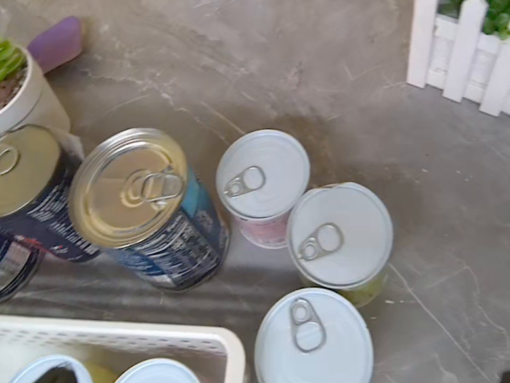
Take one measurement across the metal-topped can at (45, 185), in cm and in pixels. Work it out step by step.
True size ≈ 7.3 cm
Edges: (21, 237), (64, 148)
Size in pixels = √((64 − 21)² + (237 − 148)²) = 99 px
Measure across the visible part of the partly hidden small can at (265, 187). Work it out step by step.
True size ≈ 7.2 cm
Edges: (217, 170), (299, 199)
Size in pixels = √((299 − 217)² + (199 − 170)²) = 87 px
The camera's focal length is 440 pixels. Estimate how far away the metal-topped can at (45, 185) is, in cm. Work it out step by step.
Distance = focal length × true size / size in pixels = 440 × 7.3 / 99 = 32.4 cm
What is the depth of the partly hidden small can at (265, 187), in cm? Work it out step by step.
Distance = focal length × true size / size in pixels = 440 × 7.2 / 87 = 36.4 cm
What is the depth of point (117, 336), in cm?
30.1
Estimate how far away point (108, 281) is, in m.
0.39
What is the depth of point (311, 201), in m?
0.34
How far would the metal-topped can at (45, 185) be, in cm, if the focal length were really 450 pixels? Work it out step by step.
Distance = focal length × true size / size in pixels = 450 × 7.3 / 99 = 33.2 cm
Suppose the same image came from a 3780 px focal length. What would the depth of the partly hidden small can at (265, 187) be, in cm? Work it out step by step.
Distance = focal length × true size / size in pixels = 3780 × 7.2 / 87 = 312.8 cm
